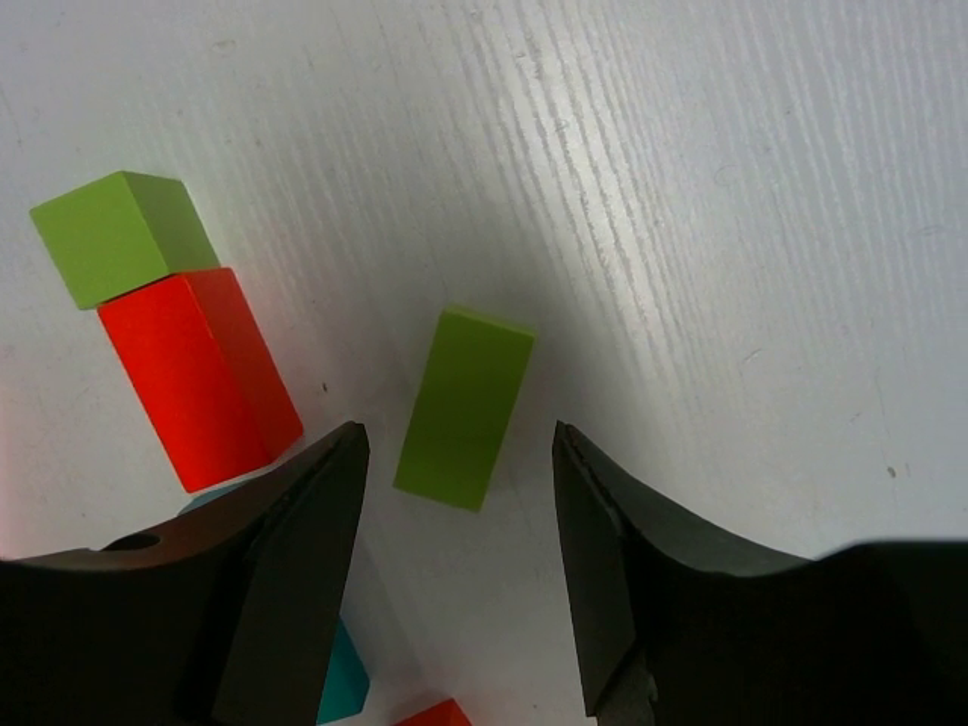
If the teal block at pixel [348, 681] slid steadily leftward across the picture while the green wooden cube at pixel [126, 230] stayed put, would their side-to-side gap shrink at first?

yes

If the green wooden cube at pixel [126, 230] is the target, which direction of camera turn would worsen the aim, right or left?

right

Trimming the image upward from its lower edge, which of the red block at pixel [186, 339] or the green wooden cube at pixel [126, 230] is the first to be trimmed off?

the red block

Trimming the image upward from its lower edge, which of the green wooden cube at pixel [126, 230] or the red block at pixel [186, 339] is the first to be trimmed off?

the red block

